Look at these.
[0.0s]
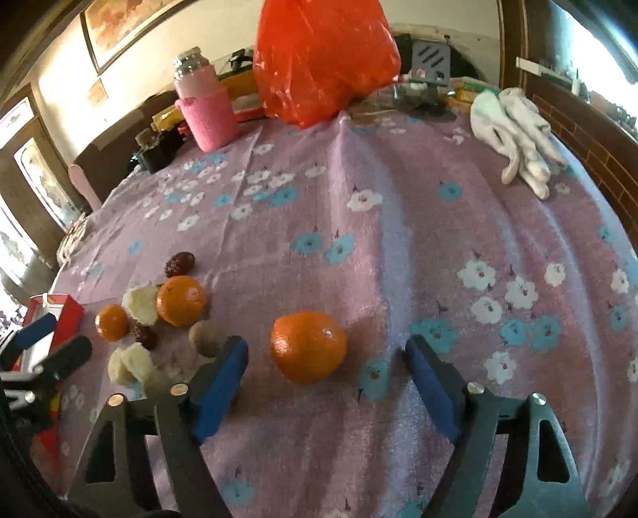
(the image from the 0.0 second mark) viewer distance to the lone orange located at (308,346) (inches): 3.9
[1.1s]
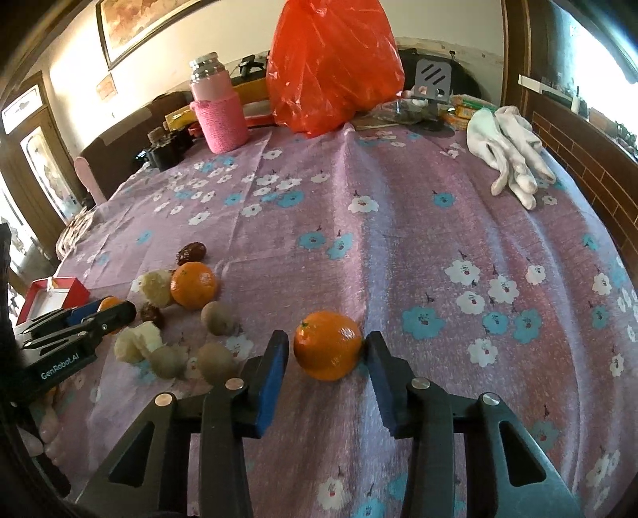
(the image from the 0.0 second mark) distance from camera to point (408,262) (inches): 5.8
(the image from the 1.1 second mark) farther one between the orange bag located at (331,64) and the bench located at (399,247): orange bag
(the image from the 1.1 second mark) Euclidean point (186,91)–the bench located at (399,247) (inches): 82.4
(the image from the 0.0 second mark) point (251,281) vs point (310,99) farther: point (310,99)
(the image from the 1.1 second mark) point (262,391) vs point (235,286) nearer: point (262,391)
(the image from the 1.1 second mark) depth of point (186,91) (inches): 49.6
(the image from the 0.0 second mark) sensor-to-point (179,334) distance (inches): 5.8
